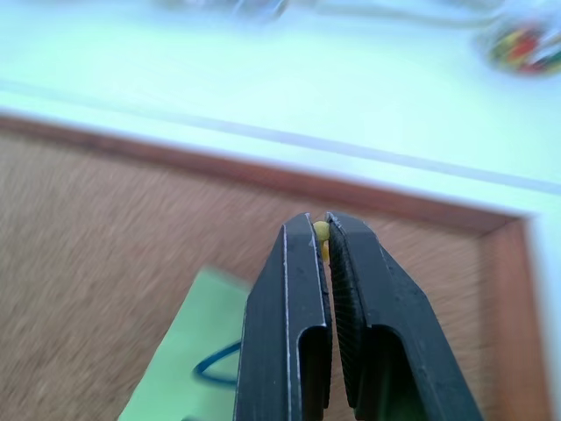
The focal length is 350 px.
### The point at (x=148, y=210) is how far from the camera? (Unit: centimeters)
17.1 centimeters

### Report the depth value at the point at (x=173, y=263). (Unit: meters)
0.148 meters

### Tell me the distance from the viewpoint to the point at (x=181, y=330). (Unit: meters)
0.125 meters

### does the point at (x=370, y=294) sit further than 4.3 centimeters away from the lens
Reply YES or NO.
YES

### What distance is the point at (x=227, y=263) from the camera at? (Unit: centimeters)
14.6 centimeters

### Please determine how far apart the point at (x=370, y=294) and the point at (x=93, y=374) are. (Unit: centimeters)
10.5 centimeters

